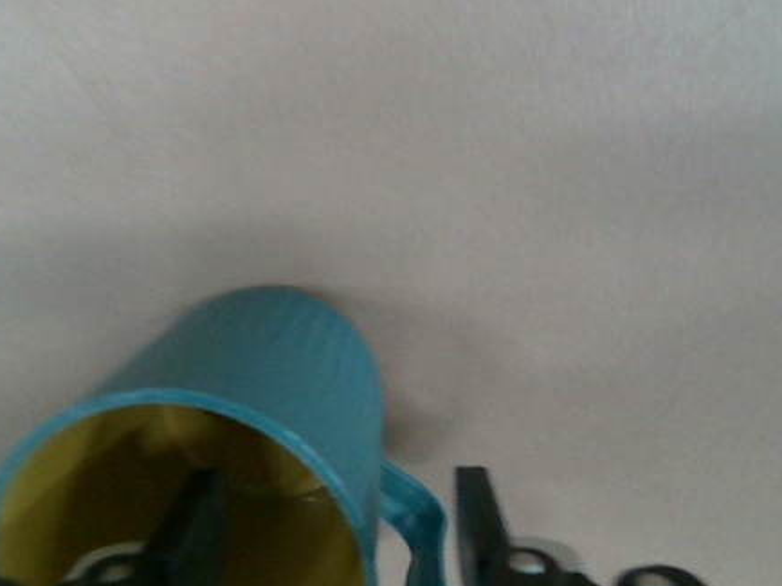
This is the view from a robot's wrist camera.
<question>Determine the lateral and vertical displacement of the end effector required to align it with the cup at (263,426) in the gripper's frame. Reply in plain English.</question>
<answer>The planar move that aligns the end effector with the cup at (263,426) is 0.012 metres to the left and 0.029 metres up.</answer>
